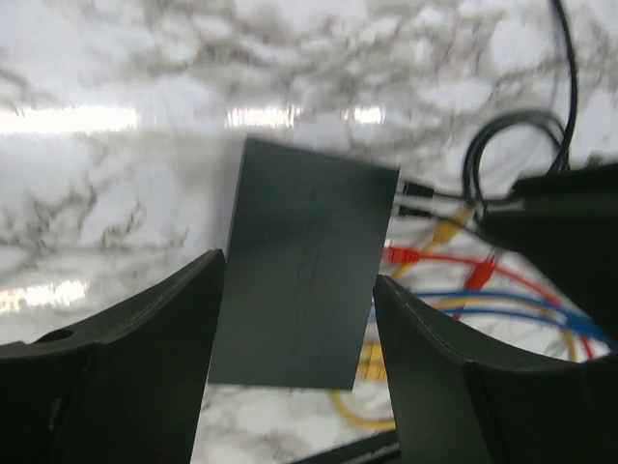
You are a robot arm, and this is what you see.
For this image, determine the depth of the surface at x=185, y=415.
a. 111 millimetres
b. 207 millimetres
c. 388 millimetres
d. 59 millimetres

a

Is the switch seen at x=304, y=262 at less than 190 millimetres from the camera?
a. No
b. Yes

a

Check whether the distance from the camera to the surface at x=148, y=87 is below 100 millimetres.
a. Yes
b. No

b

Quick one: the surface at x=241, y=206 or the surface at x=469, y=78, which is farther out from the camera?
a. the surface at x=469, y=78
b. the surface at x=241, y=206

a

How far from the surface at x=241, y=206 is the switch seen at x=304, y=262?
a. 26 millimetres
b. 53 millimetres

b

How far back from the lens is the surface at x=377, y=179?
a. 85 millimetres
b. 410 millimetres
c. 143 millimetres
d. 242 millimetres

d

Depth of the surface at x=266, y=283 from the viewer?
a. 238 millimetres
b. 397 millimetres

a

